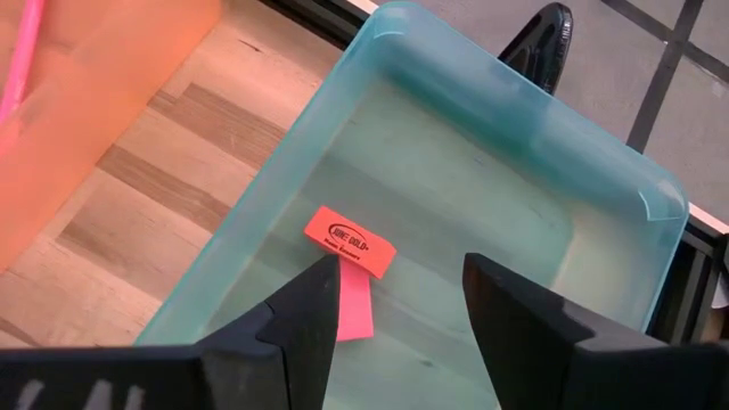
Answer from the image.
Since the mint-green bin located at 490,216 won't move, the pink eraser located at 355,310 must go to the right in the image to meet it.
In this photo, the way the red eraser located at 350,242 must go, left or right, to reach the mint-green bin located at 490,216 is right.
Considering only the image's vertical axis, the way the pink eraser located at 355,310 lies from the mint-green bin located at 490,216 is down.
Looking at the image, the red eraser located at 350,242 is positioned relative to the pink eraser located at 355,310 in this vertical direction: up.
